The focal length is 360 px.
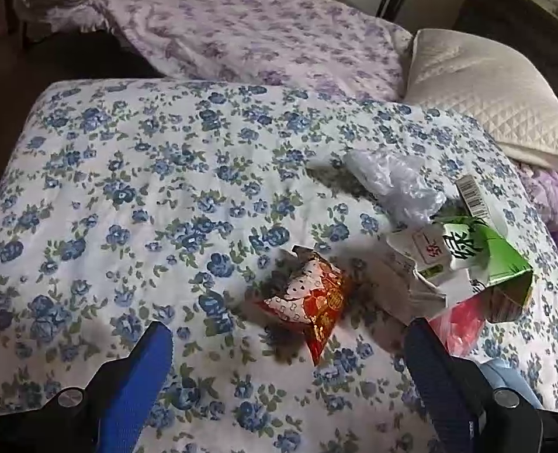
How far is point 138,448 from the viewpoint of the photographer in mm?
133

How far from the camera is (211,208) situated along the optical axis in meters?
0.22

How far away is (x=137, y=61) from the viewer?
2.391 ft

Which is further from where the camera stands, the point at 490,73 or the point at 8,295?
the point at 490,73

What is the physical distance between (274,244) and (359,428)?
0.12 m

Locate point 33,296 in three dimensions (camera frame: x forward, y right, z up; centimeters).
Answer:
(16.0, -13.4, -3.8)

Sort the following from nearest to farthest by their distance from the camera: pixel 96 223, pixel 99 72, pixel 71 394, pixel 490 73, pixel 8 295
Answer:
pixel 71 394 → pixel 8 295 → pixel 96 223 → pixel 490 73 → pixel 99 72

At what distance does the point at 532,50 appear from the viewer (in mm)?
888

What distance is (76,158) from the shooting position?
220 millimetres

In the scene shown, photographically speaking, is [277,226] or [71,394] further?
[277,226]

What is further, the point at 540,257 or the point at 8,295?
the point at 540,257

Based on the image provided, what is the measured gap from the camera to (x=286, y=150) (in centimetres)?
27.3

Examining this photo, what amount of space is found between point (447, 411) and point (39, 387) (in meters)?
0.17

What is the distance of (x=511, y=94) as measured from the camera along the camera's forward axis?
55.2 centimetres

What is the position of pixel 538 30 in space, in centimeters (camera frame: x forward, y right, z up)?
(83.7, 86.1, 66.5)

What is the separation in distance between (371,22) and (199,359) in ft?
3.85

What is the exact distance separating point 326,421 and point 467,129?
0.37 metres

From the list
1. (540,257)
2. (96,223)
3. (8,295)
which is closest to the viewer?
(8,295)

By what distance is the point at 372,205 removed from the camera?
0.849 ft

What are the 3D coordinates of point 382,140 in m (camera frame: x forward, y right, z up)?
(0.317, 0.095, 0.080)

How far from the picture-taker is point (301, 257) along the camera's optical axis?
0.20m

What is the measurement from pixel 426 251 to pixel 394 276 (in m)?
0.02

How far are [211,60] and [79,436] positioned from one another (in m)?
0.72
